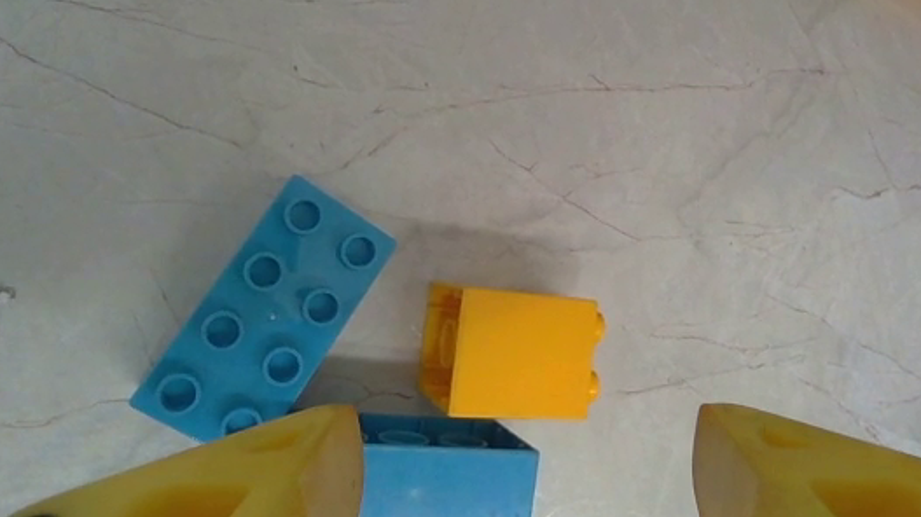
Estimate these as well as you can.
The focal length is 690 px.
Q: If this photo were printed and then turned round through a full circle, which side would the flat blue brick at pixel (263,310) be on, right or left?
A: left
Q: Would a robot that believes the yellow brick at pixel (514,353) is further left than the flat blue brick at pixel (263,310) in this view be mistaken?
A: yes
